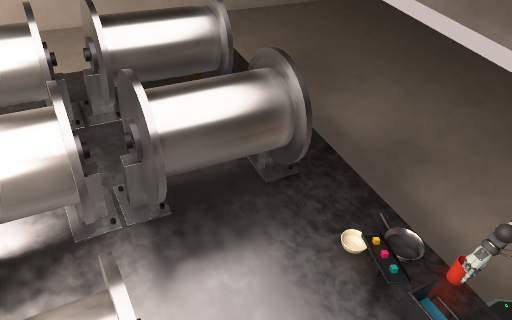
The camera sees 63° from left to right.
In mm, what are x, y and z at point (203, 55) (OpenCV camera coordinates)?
(-290, -577, 2290)

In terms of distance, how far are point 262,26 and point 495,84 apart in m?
3.01

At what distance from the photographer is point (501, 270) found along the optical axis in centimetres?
290.8

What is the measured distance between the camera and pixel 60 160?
1.41 m

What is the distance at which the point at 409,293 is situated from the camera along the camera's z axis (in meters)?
1.55

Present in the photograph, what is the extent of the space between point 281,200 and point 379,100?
2.85 metres

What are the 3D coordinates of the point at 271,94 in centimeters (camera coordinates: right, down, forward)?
(6.6, -27.9, 176.3)

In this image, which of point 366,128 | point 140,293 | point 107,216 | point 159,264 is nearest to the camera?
point 140,293

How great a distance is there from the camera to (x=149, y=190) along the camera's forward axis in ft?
5.70

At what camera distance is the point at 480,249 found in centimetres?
149.4

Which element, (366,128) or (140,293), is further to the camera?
(366,128)

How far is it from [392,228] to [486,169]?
2356mm

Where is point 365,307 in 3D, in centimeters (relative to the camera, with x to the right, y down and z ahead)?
(43.1, 58.1, 163.3)

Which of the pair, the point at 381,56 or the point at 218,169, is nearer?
the point at 218,169

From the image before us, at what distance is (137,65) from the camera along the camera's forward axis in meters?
2.14

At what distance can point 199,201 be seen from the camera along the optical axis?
1967 mm

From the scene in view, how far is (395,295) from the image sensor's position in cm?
168.7

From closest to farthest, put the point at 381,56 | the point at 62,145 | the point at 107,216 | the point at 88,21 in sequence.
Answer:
the point at 62,145
the point at 107,216
the point at 88,21
the point at 381,56

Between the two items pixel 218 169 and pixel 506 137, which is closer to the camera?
pixel 218 169

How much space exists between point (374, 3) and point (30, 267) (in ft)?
21.41

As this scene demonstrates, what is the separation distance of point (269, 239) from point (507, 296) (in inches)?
76.02

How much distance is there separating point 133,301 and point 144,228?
13.74 inches

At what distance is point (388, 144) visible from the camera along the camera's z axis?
12.753 ft
